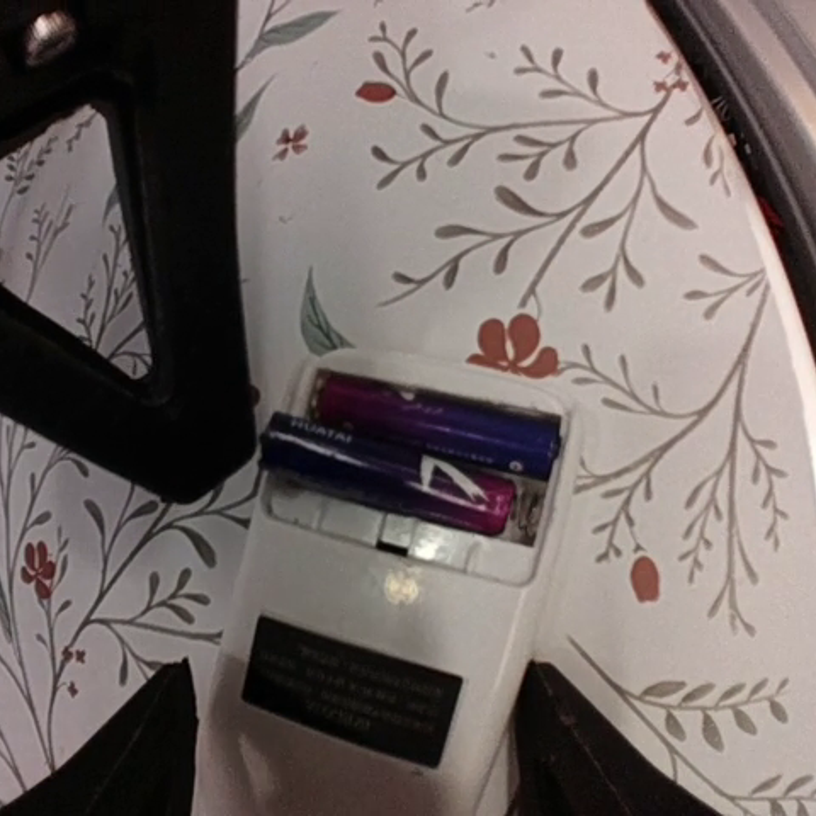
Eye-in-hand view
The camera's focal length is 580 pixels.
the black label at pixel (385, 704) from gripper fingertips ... 0.4 in.
